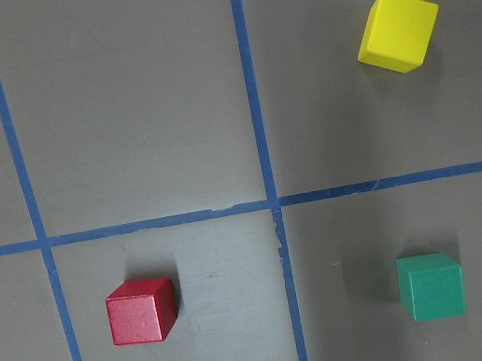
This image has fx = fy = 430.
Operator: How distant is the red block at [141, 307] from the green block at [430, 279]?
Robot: 269 millimetres.
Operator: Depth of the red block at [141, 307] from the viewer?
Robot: 405 millimetres.
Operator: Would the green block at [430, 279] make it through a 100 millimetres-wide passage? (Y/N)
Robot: Y.
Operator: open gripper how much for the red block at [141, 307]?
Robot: 64 millimetres.
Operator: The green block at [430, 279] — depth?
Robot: 399 millimetres.
